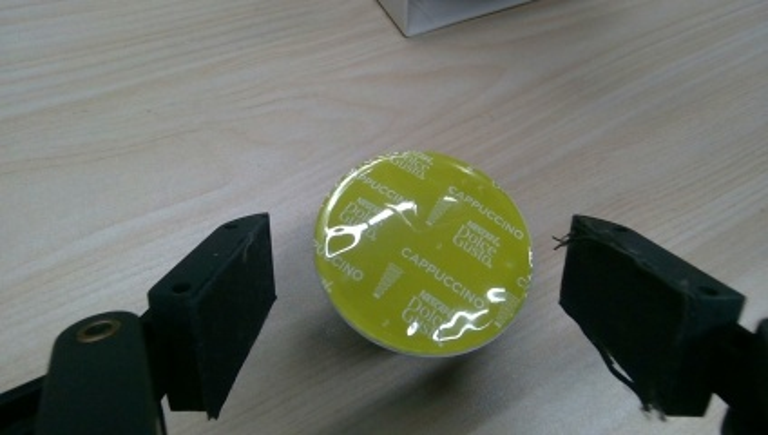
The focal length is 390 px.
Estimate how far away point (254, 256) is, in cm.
8.3
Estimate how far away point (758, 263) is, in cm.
14.1
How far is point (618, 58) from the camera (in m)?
0.19
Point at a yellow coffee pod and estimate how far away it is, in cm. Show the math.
Pixel: (422, 240)
Opposite edges: (316, 254), (529, 254)
Span in pixels = 529 - 316 = 213 px
Physical span ≈ 5.2 cm
Distance from the camera = focal length * physical span / span in pixels = 390 * 5.2 / 213 = 9.5 cm
